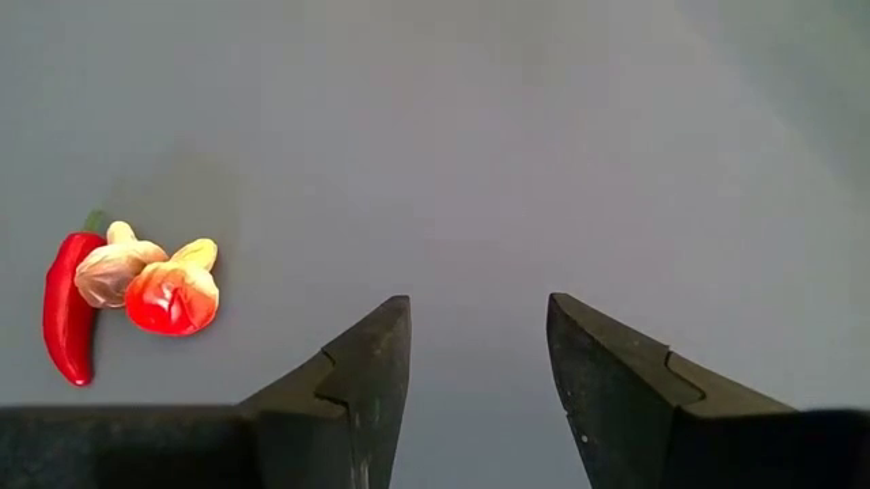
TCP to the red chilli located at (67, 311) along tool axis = 3.6 centimeters
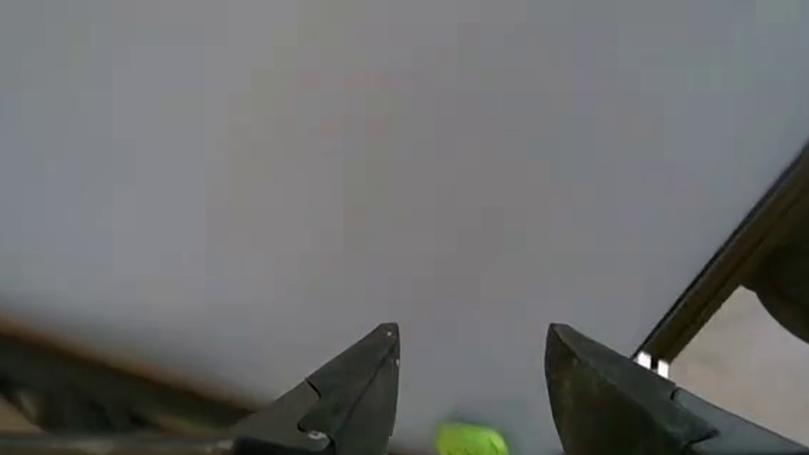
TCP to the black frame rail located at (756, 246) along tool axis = 10.0 centimeters
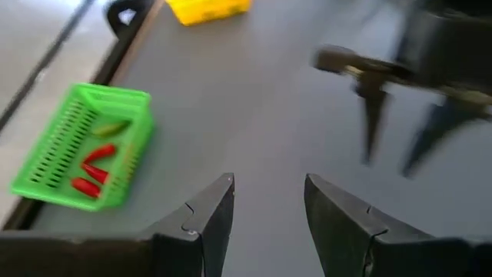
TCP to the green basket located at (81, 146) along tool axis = 23.2 centimeters
